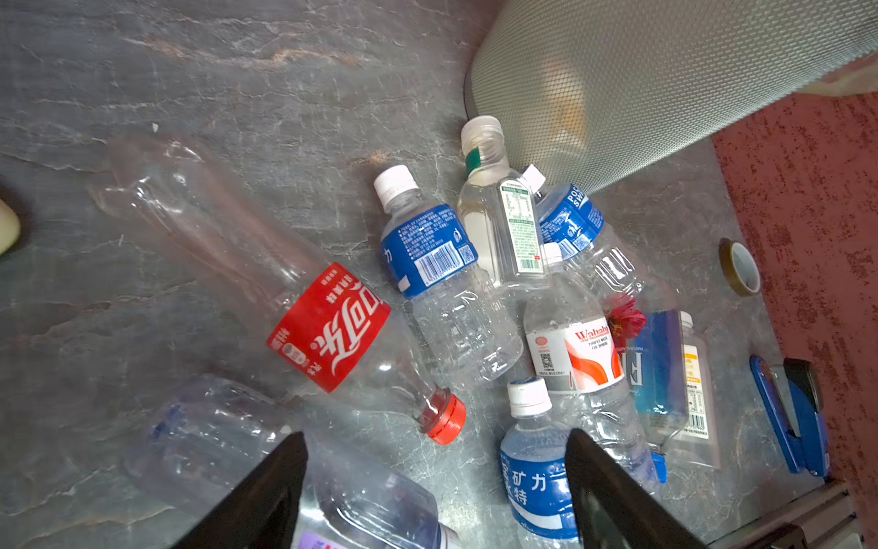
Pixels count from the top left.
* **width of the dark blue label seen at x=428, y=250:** 6 centimetres
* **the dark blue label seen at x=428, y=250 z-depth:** 21 centimetres
